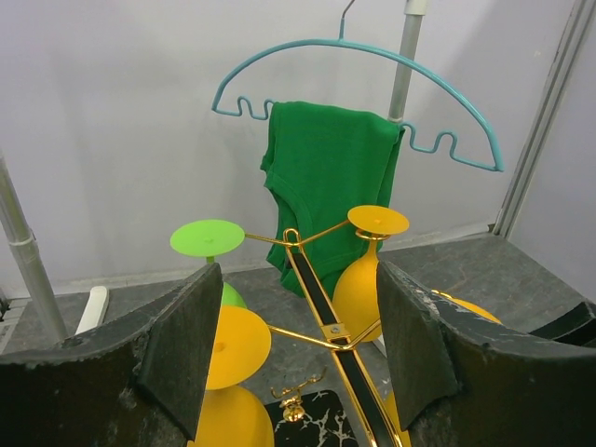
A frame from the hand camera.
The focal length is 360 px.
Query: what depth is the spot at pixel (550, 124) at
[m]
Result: 0.840 metres or so.
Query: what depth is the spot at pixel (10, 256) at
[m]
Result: 0.670 metres or so.
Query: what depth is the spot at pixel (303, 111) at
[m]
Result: 0.471 metres or so.
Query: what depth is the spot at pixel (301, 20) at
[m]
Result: 0.594 metres or so.
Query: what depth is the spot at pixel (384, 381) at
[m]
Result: 0.569 metres or so.
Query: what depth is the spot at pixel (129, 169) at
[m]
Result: 0.639 metres or so.
